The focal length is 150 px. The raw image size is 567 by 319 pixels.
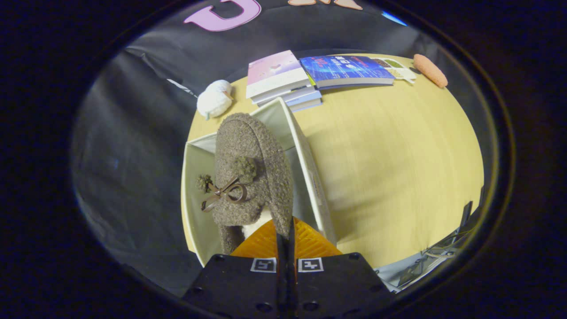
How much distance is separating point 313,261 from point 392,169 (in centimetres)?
27.3

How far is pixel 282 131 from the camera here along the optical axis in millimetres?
237

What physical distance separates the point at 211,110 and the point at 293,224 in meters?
0.483

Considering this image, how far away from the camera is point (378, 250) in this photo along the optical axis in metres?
0.195

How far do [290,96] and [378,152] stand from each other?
252 millimetres

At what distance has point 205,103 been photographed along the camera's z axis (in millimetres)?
394

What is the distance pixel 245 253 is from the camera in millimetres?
77

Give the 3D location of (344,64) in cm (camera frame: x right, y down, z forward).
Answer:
(16.4, -33.1, 29.5)

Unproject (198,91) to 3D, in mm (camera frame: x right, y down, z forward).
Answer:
(-530, -505, 636)

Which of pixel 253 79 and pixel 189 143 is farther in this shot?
pixel 253 79

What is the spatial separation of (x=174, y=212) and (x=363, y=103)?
34.13 inches

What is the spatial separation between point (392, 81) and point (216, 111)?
586mm

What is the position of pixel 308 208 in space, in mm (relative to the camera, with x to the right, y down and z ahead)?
(40, 93, 264)

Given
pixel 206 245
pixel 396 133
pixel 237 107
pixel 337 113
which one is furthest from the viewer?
pixel 237 107

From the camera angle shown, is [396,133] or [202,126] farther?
[202,126]

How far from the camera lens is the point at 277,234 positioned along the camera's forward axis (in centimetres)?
10.6

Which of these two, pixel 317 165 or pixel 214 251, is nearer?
pixel 214 251

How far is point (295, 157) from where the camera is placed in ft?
0.993

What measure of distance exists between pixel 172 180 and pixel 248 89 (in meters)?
0.584

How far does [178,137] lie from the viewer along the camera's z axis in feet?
1.926

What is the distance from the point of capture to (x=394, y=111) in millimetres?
269

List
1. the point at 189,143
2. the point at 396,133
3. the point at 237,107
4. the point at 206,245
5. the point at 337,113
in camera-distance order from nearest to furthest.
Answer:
the point at 206,245
the point at 189,143
the point at 396,133
the point at 337,113
the point at 237,107

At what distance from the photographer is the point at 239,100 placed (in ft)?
1.518
